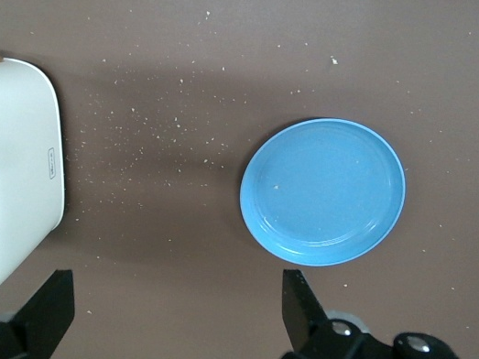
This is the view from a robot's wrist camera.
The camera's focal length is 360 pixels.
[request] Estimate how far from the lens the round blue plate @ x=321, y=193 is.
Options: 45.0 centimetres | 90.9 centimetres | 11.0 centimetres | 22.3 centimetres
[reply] 45.0 centimetres
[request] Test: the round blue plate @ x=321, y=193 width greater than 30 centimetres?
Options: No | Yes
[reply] No
